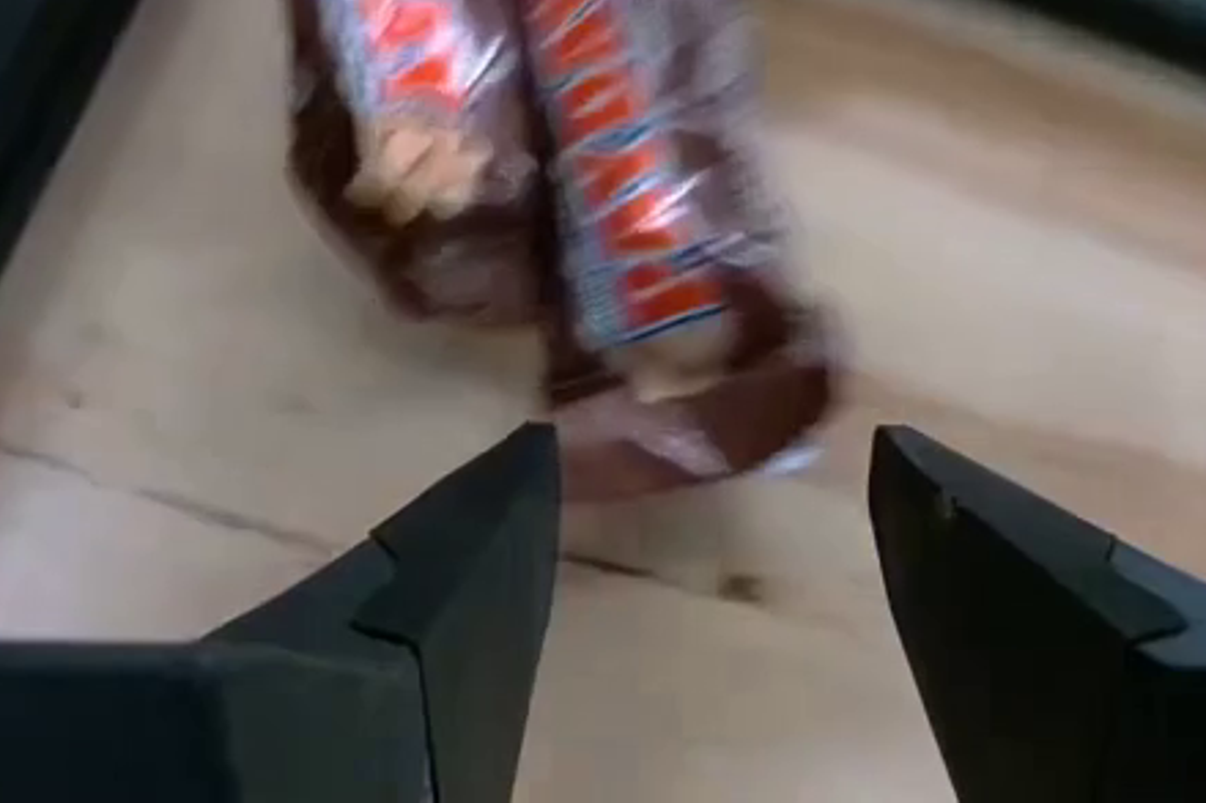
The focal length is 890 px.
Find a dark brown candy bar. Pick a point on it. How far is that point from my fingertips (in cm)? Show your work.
Where the fingertips would meet: at (726, 472), depth ≈ 11.0 cm
Dark brown candy bar: at (415, 171), depth ≈ 11.5 cm
Ahead = object depth - fingertip depth = 11.5 - 11.0 = 0.5 cm
Right of the fingertips ≈ -4.0 cm
Down from the fingertips ≈ -3.8 cm
Total distance = sqrt(ahead^2 + right^2 + down^2) = sqrt(0.5^2 + (-4.0)^2 + (-3.8)^2) = 5.5 cm
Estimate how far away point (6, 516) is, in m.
0.119
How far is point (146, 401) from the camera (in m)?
0.126
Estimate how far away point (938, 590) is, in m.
0.086
